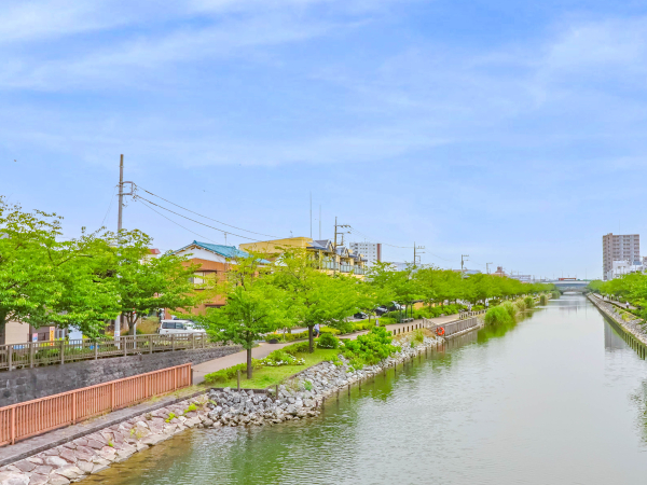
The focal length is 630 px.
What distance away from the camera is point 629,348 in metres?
56.2

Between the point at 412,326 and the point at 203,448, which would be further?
the point at 412,326

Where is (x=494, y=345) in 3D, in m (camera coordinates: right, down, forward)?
(16.94, 10.22, 60.23)

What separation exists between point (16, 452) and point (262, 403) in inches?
446

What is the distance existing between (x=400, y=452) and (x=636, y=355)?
37681mm

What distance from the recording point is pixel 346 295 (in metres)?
42.6

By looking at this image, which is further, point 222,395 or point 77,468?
point 222,395

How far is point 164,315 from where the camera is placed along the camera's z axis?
5348cm

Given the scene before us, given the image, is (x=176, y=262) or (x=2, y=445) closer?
(x=2, y=445)

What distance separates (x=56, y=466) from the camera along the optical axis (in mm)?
19047

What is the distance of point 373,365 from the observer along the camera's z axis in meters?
43.5

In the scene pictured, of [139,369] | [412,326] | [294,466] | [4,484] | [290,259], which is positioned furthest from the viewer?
[412,326]

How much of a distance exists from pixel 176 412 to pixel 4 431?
8.02 metres

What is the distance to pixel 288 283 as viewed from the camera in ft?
145

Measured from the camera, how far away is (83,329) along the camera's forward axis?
28.7 metres

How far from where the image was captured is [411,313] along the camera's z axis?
7746 centimetres

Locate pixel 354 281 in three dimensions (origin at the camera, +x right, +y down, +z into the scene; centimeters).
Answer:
(274, 346, 5442)

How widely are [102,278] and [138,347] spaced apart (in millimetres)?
4438

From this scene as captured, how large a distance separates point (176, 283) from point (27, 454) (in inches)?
664

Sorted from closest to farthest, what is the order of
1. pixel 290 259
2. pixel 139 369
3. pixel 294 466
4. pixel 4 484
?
pixel 4 484 < pixel 294 466 < pixel 139 369 < pixel 290 259

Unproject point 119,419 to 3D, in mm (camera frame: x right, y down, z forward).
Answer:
(-7231, 6366, 23121)

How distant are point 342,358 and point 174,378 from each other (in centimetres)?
1426

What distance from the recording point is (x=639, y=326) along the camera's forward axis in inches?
2675
